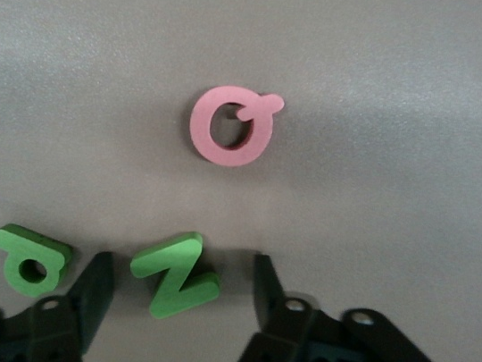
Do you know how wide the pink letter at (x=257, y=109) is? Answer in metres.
roughly 0.032 m
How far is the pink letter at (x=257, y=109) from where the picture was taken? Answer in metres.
roughly 0.137 m
